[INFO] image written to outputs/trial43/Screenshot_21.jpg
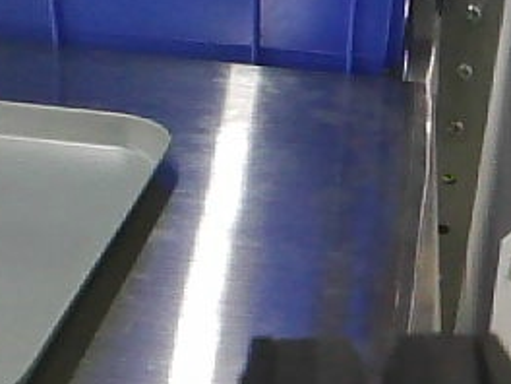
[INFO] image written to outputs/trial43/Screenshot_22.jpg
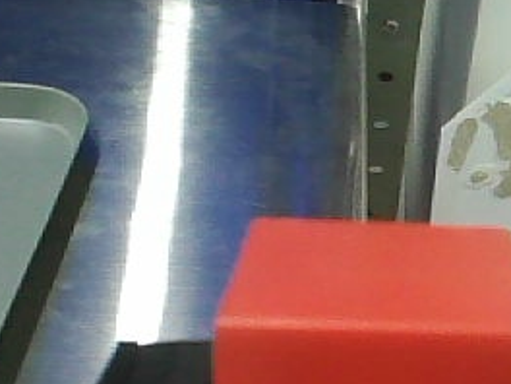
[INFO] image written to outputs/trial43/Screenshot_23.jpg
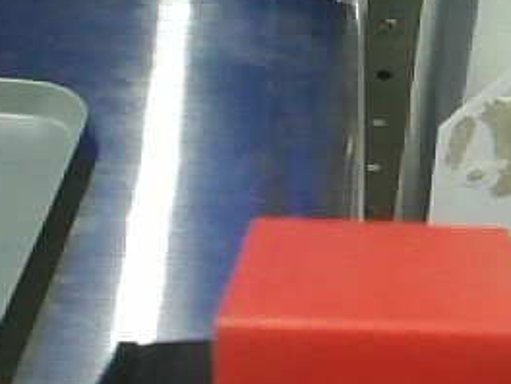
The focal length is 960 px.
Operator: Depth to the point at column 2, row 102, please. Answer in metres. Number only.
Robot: 0.479
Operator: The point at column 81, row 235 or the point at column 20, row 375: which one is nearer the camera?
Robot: point at column 20, row 375
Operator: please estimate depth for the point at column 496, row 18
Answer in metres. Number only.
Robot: 0.817
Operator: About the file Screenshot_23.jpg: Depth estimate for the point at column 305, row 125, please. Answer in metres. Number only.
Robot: 0.483
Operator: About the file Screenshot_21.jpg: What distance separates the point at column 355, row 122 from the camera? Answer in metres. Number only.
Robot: 0.537
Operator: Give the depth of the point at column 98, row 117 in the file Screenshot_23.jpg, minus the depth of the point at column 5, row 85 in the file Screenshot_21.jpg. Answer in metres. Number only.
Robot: -0.087
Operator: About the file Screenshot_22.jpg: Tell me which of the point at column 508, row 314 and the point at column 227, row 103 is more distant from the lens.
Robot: point at column 227, row 103
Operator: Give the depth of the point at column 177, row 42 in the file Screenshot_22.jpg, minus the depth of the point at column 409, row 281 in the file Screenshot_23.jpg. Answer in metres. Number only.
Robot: 0.450
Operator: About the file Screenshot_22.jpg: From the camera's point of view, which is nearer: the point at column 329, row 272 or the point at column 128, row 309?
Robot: point at column 329, row 272
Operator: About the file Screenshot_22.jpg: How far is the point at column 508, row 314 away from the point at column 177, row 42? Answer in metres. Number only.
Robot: 0.472
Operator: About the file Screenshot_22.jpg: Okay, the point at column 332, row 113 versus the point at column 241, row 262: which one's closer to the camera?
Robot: point at column 241, row 262
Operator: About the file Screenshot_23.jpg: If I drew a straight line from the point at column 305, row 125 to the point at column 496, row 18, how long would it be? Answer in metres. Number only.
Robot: 0.401
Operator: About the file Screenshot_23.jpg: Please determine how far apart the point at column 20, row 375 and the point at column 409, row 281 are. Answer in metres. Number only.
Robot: 0.285
